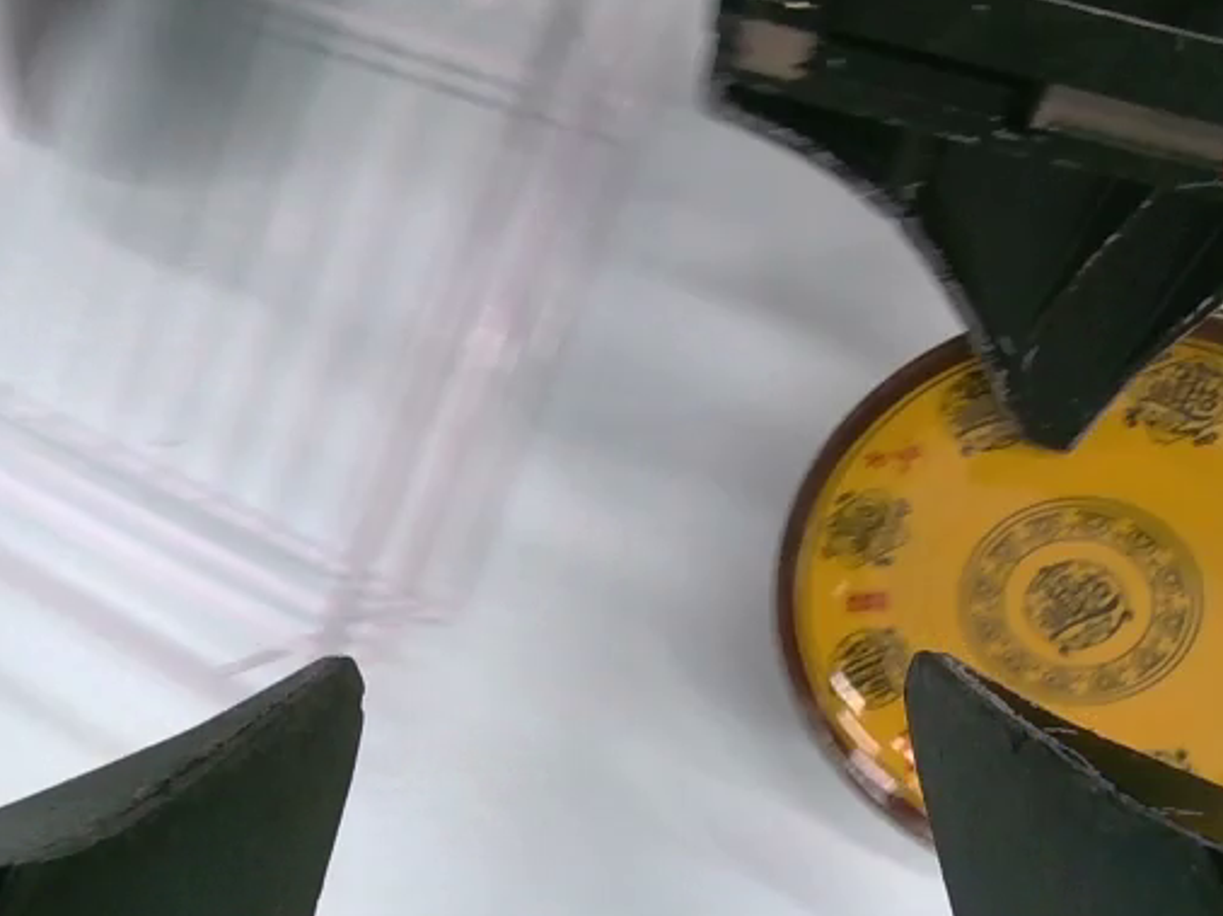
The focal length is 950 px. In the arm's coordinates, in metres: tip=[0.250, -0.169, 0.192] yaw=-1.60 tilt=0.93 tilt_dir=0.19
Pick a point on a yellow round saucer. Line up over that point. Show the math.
Yellow round saucer: pixel (1183, 581)
Going straight down, the gripper lands at: (789, 621)
Gap right in the picture: about 0.106 m
Gap up in the picture: about 0.014 m
Picture right, in the arm's axes = (cos(yaw), sin(yaw)) = (cos(-1.60), sin(-1.60)) = (-0.029, -1.000)
Picture up, in the arm's axes = (-sin(yaw), cos(yaw)) = (1.000, -0.029)
Move = gap right * picture right + gap up * picture up = 0.106 * (-0.029, -1.000) + 0.014 * (1.000, -0.029) = (0.011, -0.106) m
Goal = tip + move = (0.250, -0.169) + (0.011, -0.106) = (0.261, -0.275) m
Distance to move = sqrt(0.011^2 + (-0.106)^2) = 0.107 m
Lined up before the move (within 0.02 m)? 0.107 >= 0.02, so no
